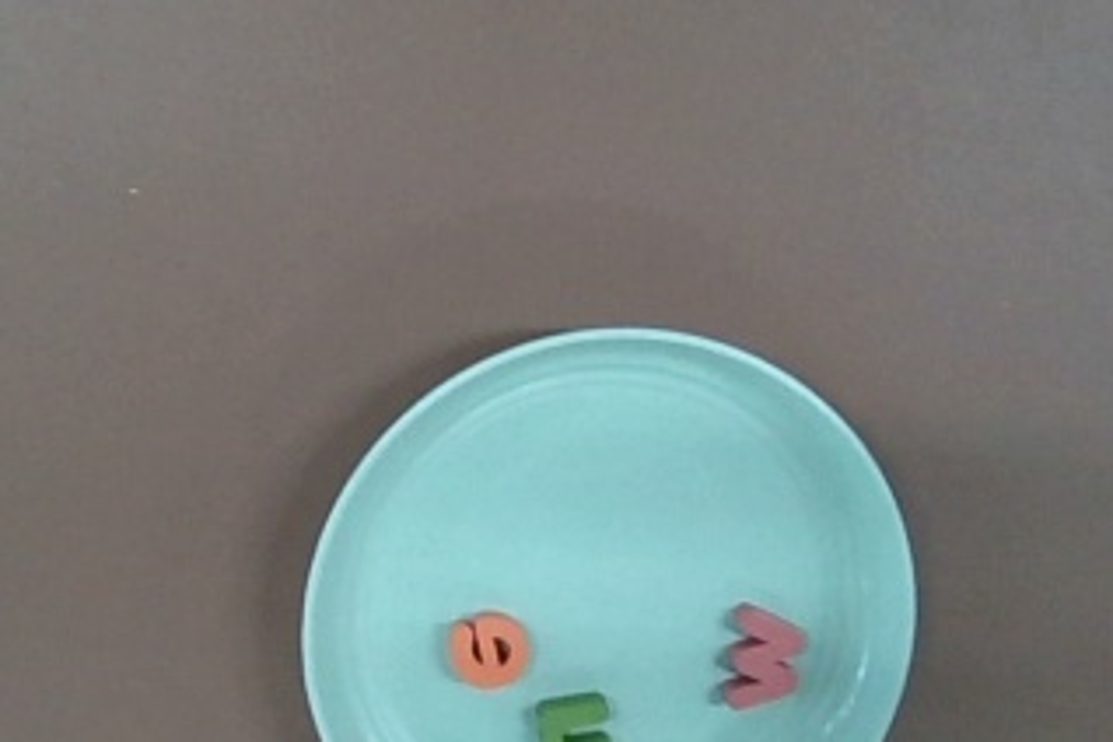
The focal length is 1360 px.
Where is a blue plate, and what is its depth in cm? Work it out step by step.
Location: (610, 491)
Edges: (306, 623), (911, 623)
Size in pixels = 911 − 306 = 605 px
Physical size ≈ 19.6 cm
Distance from the camera = focal length × physical size ÷ size in pixels = 1360 × 19.6 ÷ 605 = 44.1 cm
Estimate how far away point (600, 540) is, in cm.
44.7
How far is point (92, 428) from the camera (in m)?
0.432
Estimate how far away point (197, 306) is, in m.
0.426
